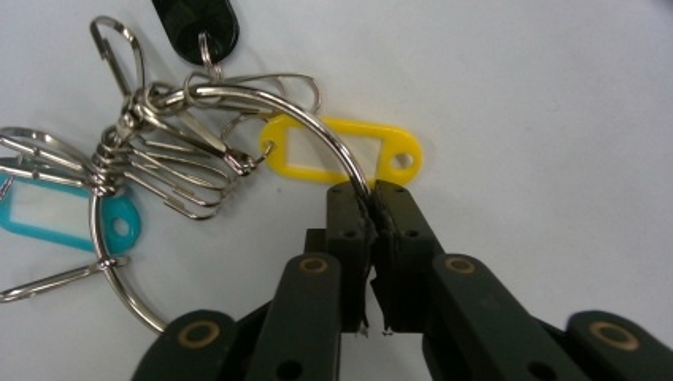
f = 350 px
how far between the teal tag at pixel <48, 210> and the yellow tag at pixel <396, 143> That's roughly 11.2cm.
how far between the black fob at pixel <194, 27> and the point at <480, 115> That's roughly 9.1cm.
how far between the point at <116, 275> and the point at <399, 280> That's roughly 9.4cm.
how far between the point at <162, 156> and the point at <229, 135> That's roughly 2.0cm.
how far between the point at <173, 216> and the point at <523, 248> That's roughly 11.4cm.
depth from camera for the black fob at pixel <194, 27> Estimated at 10.3cm.
